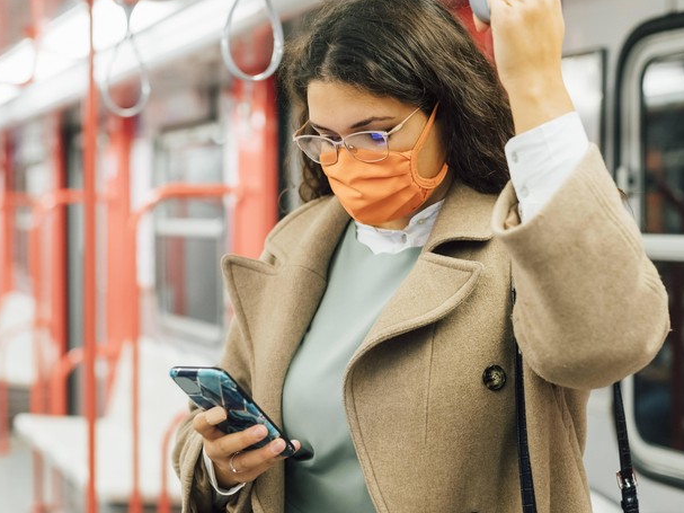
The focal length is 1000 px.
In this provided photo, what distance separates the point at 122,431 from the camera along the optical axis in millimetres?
5678

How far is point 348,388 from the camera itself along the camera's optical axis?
1.36 metres

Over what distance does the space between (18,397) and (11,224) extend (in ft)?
7.90

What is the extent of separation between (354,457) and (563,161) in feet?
1.86

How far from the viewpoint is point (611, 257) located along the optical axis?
40.0 inches

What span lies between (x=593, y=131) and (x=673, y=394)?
76 cm

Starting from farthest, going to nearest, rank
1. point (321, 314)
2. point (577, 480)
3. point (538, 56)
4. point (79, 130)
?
point (79, 130) > point (321, 314) > point (577, 480) > point (538, 56)

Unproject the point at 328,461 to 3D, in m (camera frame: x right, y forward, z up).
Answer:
(-0.02, 1.44, -0.29)

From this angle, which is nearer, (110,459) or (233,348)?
(233,348)

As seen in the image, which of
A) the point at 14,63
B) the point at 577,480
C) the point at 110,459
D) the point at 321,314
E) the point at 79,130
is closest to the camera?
the point at 577,480

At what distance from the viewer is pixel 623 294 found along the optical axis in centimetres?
102

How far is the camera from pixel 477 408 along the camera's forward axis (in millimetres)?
1275

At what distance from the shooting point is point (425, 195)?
1.42m

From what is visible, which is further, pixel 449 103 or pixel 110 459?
pixel 110 459

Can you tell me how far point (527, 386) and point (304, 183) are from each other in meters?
0.64

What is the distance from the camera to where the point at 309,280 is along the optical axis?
61.2 inches

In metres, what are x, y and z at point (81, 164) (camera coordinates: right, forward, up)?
(-2.20, 8.40, 0.78)

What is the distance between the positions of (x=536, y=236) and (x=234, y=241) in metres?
4.03

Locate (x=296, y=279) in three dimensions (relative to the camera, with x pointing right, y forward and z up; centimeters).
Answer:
(-7, 155, -3)

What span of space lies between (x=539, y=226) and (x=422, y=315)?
0.32 metres

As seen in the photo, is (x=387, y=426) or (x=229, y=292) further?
(x=229, y=292)

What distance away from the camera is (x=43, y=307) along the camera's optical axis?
8820 mm

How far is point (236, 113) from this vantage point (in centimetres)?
503
